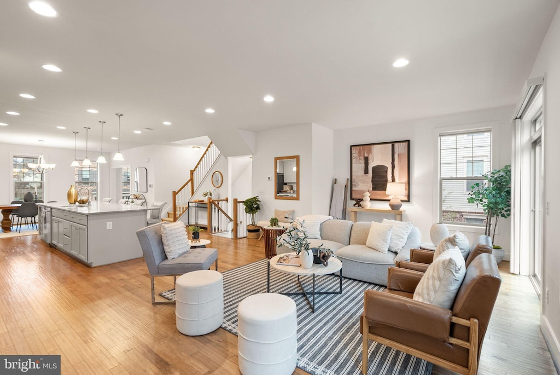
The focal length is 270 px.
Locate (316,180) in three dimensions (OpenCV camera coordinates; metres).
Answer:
(0.83, -0.16, 5.98)

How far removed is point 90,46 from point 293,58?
200 centimetres

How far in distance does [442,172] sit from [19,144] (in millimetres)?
12373

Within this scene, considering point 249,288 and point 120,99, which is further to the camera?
point 120,99

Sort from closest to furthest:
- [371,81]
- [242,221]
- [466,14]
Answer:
[466,14] < [371,81] < [242,221]

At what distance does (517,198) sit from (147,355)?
5.02 m

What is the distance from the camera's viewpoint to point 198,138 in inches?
334

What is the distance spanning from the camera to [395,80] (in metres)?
3.42

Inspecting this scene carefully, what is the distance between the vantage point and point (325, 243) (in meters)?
4.11

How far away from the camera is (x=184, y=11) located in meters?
2.05

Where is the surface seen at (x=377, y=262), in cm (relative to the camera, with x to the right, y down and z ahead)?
(128, 98, 347)

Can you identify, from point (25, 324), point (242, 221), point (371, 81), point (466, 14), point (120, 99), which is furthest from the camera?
point (242, 221)

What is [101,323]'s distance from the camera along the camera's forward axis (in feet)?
8.48

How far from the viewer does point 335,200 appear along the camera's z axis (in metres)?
6.29

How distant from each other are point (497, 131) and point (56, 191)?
1287 cm

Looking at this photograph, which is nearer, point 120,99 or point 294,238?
point 294,238

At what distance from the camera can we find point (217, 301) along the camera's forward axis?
2477mm

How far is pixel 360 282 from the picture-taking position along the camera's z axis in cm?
367

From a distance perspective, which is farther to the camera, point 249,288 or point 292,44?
point 249,288

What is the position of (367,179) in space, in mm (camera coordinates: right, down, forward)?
(2014, -188, 6086)

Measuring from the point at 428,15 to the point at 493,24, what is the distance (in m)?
0.63

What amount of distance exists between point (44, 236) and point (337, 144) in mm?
7250

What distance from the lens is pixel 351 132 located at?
638 cm
